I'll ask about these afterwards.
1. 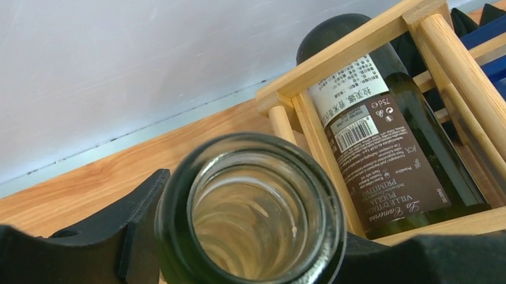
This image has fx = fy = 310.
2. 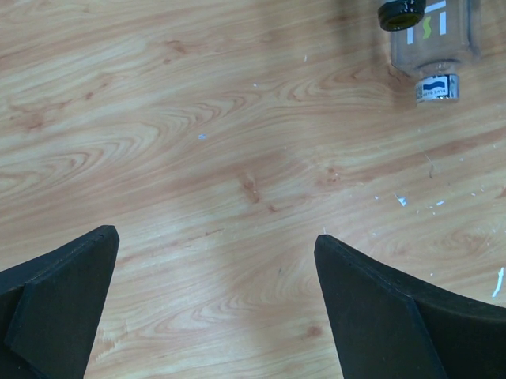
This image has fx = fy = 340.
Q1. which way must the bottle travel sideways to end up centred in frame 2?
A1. left

